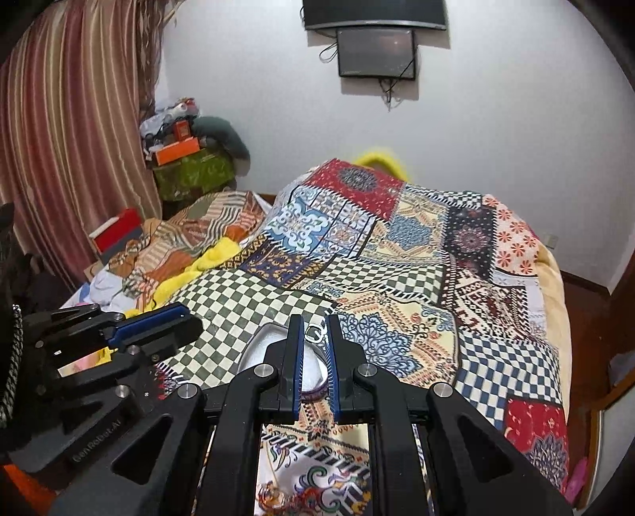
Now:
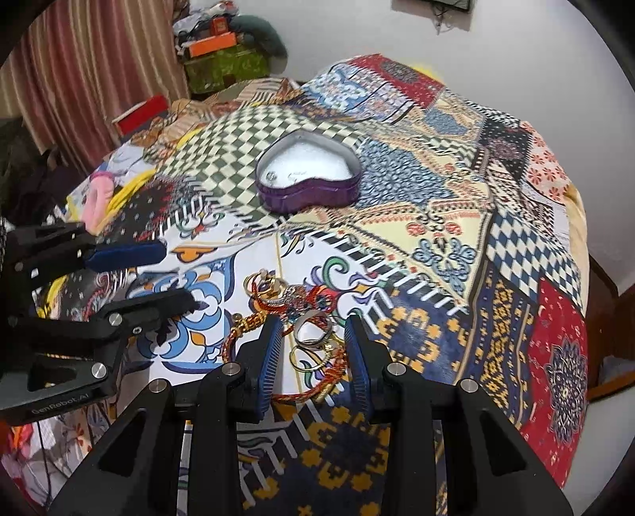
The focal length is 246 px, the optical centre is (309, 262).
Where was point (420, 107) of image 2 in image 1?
[383, 221]
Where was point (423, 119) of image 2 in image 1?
[387, 236]
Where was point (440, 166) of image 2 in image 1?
[407, 319]
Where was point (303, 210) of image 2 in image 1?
hidden
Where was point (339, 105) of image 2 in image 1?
[303, 245]
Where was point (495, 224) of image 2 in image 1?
[459, 382]
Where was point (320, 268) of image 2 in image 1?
[305, 476]
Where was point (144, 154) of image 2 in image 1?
[124, 287]
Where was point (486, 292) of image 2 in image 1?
hidden
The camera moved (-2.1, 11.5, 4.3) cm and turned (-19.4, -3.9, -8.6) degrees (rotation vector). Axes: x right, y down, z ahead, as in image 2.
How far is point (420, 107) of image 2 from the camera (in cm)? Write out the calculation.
Match in image 1: (383, 221)
Lens distortion: too large to triangulate
Depth by eye ≈ 45.3 cm
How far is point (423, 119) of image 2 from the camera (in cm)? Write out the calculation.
Match in image 1: (387, 236)
Lens distortion: too large to triangulate
Depth by eye ≈ 44.0 cm
